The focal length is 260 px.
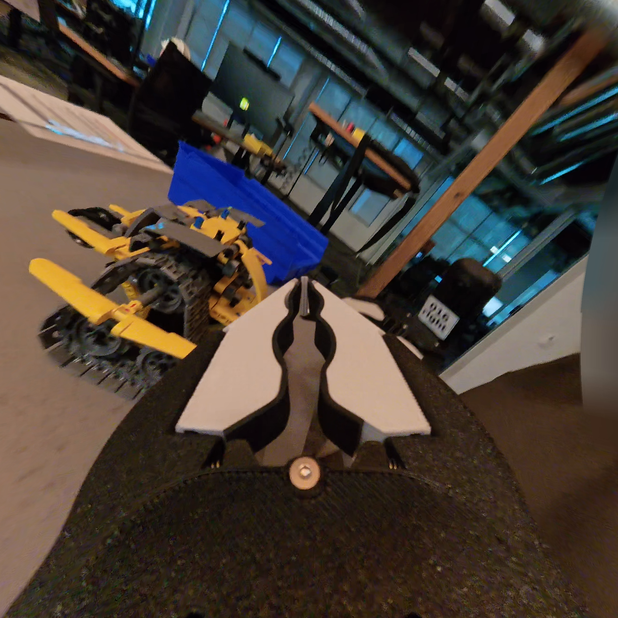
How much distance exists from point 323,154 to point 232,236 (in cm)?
200.1

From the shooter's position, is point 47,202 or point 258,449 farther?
point 47,202

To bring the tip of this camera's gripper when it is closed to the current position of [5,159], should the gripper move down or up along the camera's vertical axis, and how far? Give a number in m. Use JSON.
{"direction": "up", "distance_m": 0.162}

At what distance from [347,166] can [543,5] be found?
1835 mm

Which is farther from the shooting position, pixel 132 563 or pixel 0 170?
pixel 0 170

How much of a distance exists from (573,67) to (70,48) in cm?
356.8

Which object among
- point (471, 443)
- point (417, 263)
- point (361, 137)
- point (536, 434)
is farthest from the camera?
point (417, 263)

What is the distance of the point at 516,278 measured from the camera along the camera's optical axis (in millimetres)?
4190

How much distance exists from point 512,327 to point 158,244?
3.169 meters

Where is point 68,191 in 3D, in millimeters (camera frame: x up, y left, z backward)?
(149, 307, -331)

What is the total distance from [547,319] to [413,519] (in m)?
3.196

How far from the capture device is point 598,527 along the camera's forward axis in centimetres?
16.6

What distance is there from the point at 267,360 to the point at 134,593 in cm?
5.3

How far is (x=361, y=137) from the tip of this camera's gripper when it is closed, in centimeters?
170.4

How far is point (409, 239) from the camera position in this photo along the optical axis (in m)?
2.675

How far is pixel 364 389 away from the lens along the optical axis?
7.4 centimetres

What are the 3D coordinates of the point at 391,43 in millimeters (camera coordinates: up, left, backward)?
(3660, -1144, -3580)

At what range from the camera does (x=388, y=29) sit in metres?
3.519

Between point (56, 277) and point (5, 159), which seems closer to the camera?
point (56, 277)

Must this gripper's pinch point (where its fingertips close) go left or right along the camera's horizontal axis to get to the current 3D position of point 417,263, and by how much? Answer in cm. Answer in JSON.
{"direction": "right", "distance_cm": 164.5}

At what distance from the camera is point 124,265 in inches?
6.00

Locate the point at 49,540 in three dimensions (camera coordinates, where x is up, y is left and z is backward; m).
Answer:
(-0.109, 0.122, -0.122)

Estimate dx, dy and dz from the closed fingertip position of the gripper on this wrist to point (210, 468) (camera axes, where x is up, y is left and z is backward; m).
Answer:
(-0.049, 0.021, 0.096)

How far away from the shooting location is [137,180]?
0.482 metres

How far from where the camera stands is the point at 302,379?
0.331m

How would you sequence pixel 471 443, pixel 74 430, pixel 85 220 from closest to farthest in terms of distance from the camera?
1. pixel 471 443
2. pixel 74 430
3. pixel 85 220

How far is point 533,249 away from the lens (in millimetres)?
3176
